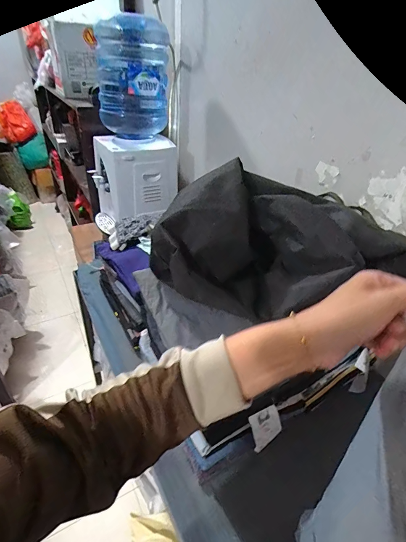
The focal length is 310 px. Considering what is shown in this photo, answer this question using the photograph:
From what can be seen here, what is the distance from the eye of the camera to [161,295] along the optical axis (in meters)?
0.634

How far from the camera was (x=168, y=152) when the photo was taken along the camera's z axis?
4.201 ft

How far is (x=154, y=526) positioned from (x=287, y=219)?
107.6 cm

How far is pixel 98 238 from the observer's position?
1.448 meters

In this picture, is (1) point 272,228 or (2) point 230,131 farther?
(2) point 230,131

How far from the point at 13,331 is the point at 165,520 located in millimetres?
1244

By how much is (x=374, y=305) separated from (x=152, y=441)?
0.703ft

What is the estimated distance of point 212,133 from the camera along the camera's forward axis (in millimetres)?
1258

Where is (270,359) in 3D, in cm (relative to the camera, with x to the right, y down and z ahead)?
(5.6, 7.3, 25.8)

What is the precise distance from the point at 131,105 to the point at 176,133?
0.296 meters

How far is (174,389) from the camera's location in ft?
0.876

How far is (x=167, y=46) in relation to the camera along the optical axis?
1219mm

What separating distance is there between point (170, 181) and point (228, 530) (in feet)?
3.893

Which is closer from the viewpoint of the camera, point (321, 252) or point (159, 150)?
point (321, 252)

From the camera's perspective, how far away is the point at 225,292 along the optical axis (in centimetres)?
61.2

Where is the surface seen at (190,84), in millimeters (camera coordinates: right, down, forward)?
(-53, -774, 1295)

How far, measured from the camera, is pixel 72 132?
6.699 feet

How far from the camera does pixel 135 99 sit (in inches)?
46.15

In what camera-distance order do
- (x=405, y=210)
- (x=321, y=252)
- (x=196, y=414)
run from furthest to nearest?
(x=405, y=210)
(x=321, y=252)
(x=196, y=414)

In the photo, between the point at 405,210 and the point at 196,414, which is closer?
the point at 196,414

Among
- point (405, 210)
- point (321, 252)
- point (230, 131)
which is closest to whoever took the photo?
point (321, 252)

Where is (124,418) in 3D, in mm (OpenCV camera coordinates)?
(-66, 123, 262)

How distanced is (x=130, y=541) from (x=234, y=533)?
28.03 inches
